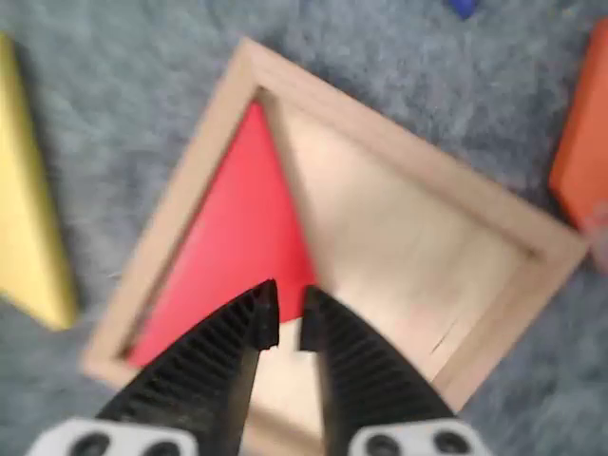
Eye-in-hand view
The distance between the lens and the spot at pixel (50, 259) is 6in.
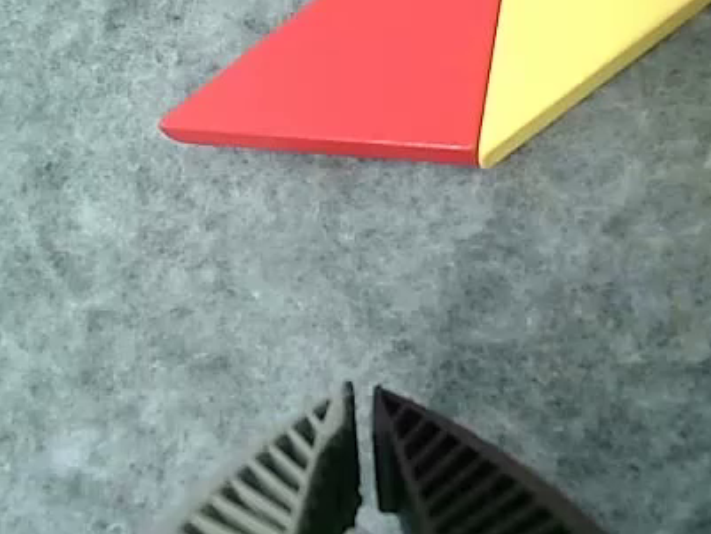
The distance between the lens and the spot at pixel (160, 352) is 7in.
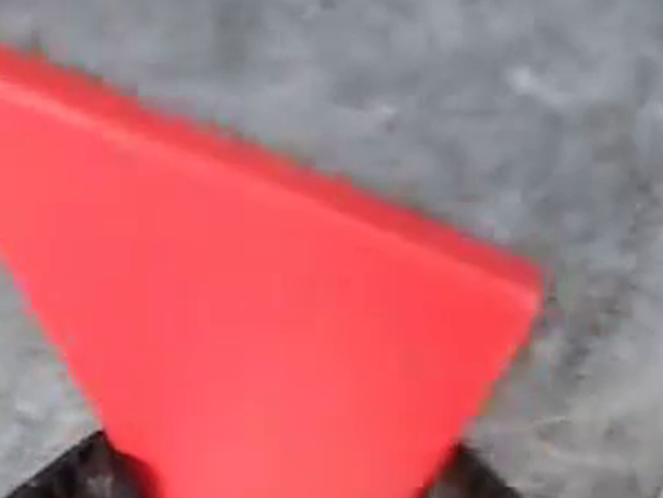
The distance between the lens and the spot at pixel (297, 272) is 4in.
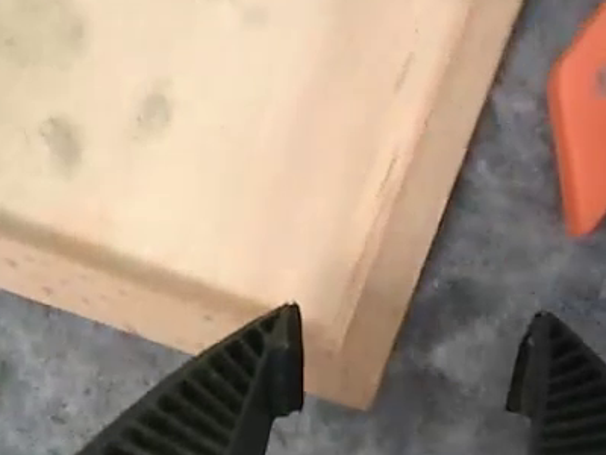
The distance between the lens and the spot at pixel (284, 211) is 6in.
